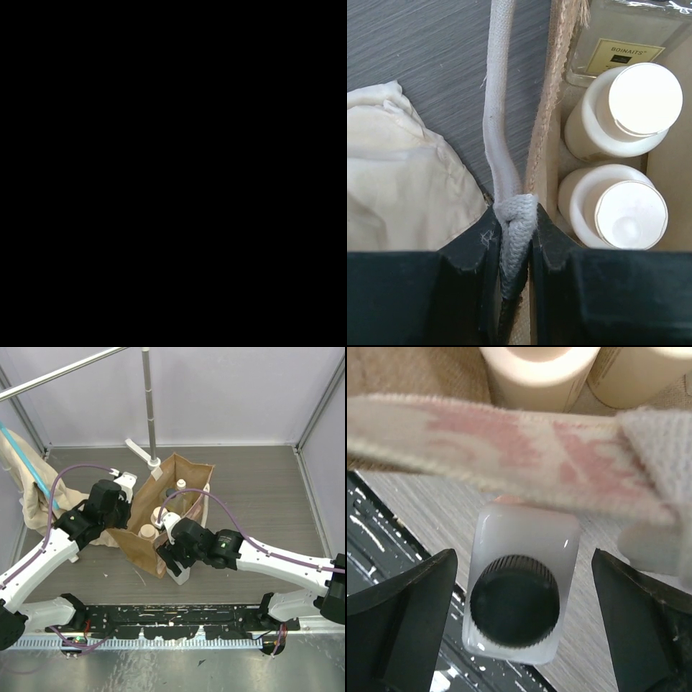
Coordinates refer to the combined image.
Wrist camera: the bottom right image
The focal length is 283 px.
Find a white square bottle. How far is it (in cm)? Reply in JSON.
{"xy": [521, 554], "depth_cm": 11.4}
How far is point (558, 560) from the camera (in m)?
0.116
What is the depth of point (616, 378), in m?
0.199
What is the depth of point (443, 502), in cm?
28.5
